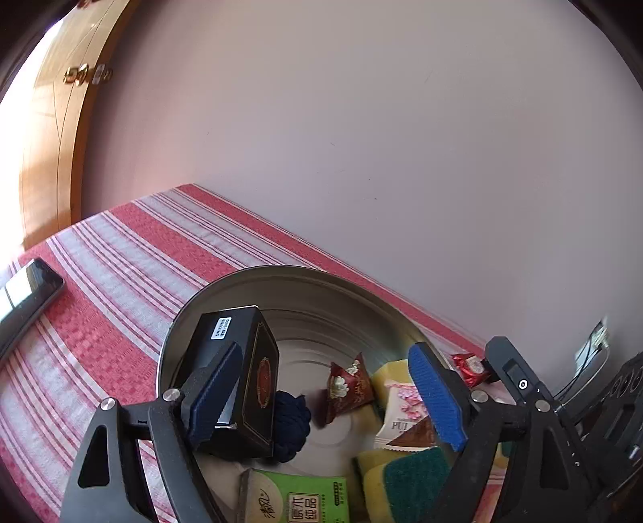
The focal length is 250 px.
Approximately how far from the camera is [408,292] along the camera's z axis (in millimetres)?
482

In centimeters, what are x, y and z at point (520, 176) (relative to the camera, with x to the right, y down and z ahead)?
(38.0, -18.9, 33.2)

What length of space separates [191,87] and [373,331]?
563 millimetres

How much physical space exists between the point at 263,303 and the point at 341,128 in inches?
12.68

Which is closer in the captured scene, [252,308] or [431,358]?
[431,358]

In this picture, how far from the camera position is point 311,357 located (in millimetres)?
232

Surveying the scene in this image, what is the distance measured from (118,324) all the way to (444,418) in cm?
23.4

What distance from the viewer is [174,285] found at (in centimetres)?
22.8

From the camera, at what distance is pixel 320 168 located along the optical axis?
405 millimetres

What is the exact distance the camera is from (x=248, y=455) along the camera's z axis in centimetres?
11.3

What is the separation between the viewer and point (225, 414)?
0.306ft

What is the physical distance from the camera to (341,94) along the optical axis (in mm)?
337

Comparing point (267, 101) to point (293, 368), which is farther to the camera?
point (267, 101)

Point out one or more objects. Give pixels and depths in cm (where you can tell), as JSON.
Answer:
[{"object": "phone", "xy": [28, 289]}, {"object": "green tissue pack", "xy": [306, 502]}, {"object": "black box", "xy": [241, 361], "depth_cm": 10.6}]

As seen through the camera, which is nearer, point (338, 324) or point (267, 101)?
point (338, 324)

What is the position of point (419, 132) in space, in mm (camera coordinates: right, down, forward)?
(165, -240, 345)

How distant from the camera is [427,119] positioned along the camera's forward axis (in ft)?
1.086

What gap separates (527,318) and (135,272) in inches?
30.22
